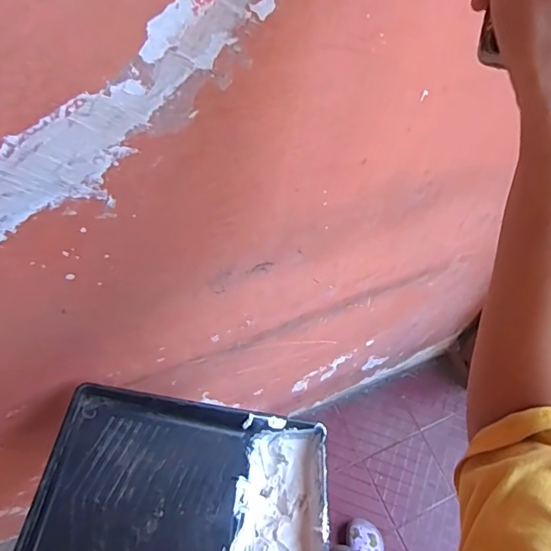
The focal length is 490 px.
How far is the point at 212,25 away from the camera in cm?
33.9

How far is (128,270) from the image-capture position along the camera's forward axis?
0.517m

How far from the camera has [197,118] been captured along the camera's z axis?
394mm

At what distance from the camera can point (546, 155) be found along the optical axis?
0.779 feet

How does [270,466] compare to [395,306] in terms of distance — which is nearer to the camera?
[270,466]

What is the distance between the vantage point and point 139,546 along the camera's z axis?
57.5 cm

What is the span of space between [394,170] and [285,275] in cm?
20.1

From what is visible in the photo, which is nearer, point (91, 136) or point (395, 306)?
point (91, 136)

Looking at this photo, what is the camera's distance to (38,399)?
689 millimetres

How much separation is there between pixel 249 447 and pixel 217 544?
14.5cm

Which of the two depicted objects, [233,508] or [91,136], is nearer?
[91,136]

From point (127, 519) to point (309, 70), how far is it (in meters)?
0.541

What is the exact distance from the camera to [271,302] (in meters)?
0.718

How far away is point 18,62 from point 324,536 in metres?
0.581

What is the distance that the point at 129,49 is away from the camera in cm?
33.2

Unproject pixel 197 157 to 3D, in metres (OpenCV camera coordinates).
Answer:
(-0.065, -0.101, 0.427)

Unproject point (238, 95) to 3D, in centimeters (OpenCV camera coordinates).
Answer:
(-2.8, -14.1, 39.0)

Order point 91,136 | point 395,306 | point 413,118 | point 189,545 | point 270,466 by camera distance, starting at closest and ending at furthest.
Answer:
point 91,136
point 413,118
point 189,545
point 270,466
point 395,306

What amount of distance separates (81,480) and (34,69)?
0.482 metres

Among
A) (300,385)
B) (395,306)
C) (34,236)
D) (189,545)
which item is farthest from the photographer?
(300,385)

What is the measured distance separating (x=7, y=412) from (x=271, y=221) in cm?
46.2

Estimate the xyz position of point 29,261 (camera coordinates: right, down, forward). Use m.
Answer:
(-0.220, -0.012, 0.457)

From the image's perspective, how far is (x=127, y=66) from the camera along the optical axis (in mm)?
341
